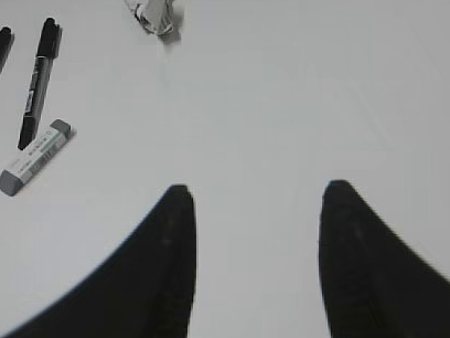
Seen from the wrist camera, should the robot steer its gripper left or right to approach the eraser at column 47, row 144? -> left
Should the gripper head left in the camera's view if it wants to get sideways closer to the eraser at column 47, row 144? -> yes
